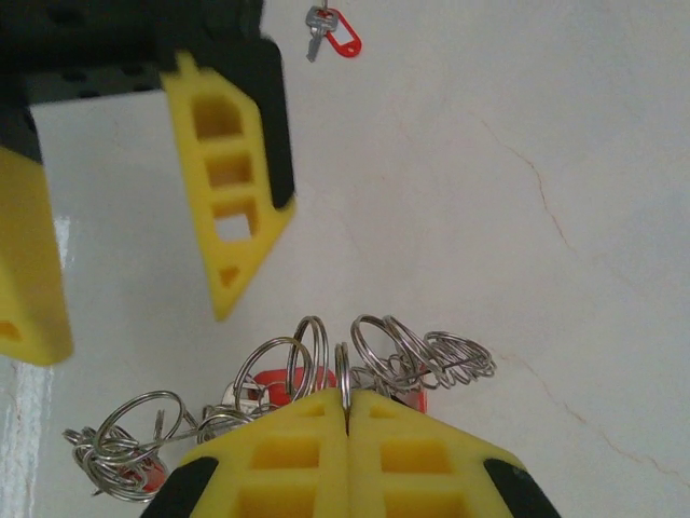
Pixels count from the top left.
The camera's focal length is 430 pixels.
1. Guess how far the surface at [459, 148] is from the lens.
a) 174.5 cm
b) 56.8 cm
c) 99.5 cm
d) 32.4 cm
d
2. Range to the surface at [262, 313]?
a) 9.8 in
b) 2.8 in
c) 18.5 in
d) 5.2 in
a
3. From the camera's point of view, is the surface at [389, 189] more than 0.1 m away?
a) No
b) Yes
b
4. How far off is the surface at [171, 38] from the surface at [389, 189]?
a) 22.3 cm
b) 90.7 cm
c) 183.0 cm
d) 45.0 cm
a
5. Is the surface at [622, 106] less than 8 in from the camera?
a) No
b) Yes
a
